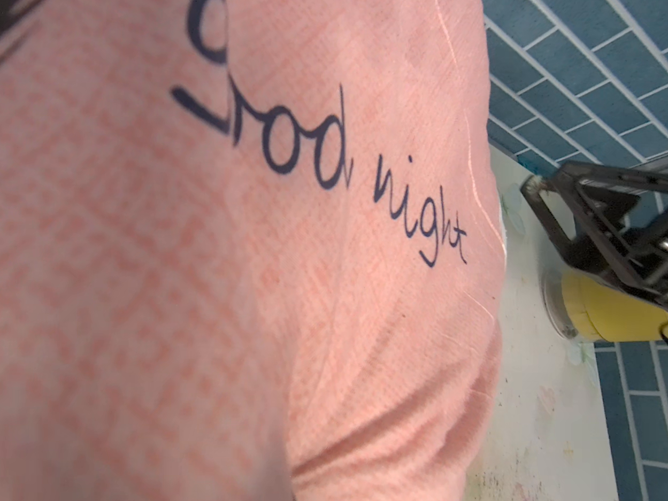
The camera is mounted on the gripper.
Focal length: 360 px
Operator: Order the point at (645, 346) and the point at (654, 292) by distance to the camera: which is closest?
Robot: The point at (654, 292)
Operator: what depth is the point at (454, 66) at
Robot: 21.0 centimeters
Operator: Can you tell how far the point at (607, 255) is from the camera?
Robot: 24.2 centimeters
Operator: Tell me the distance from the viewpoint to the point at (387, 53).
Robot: 15.0 centimeters
